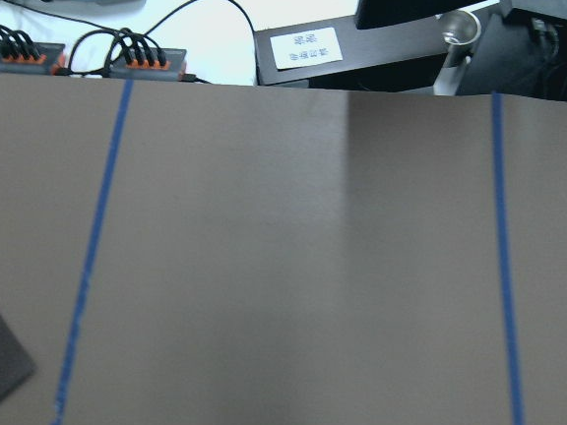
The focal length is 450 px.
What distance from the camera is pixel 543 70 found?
54.6 centimetres

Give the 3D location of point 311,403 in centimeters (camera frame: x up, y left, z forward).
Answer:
(-16.8, -2.5, 39.8)

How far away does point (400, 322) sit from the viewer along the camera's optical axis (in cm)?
41.9

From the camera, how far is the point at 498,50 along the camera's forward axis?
1.830 feet

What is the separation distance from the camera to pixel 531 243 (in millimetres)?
439

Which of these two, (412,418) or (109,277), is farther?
(109,277)

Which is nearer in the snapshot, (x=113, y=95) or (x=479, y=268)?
(x=479, y=268)

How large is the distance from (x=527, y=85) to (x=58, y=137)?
54.6cm

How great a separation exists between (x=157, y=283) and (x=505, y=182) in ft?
1.180

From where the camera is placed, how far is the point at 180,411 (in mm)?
399

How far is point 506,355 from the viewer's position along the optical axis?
406 mm

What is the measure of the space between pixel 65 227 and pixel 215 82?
289 millimetres

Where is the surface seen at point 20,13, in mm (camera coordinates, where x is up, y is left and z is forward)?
(302, 398, 683)

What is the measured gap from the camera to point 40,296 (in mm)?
438

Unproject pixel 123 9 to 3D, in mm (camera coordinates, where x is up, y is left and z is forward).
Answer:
(304, 239, 679)

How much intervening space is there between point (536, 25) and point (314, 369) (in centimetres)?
46.8

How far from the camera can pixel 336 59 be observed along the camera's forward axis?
0.555 meters

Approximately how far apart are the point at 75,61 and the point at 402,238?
0.516 metres

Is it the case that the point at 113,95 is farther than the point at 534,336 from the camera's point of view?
Yes

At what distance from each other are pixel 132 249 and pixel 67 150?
139mm

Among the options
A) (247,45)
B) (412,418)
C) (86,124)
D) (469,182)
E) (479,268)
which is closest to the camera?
(412,418)

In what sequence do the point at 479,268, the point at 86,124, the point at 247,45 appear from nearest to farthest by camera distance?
the point at 479,268
the point at 86,124
the point at 247,45

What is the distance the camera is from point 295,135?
486mm
